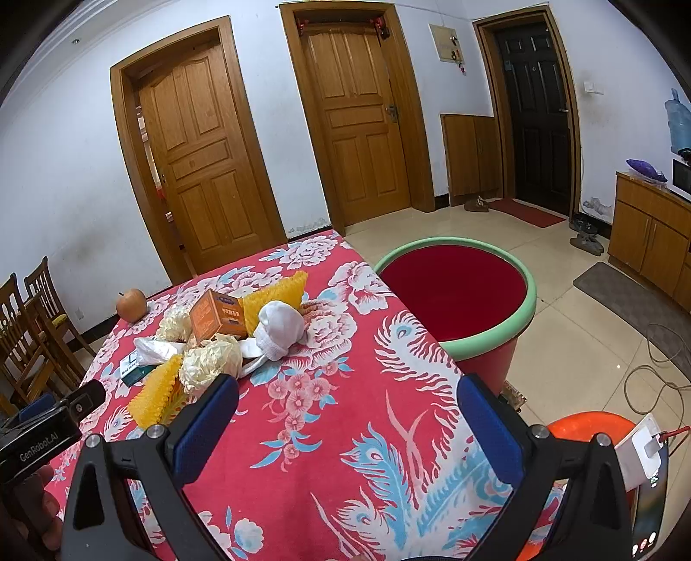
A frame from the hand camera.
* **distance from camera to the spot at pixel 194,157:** 159.9 cm
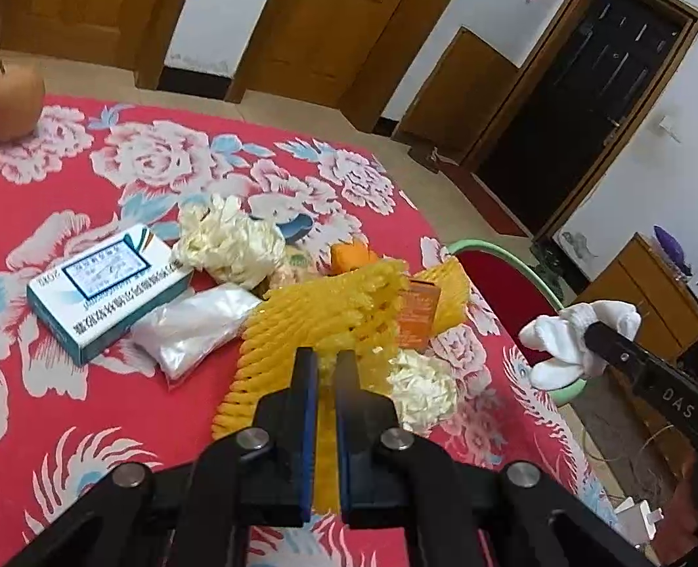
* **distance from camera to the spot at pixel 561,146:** 242.5 cm
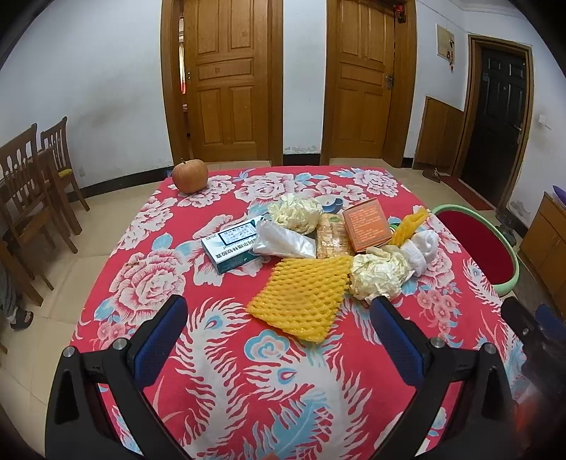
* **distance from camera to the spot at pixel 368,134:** 206.1 cm
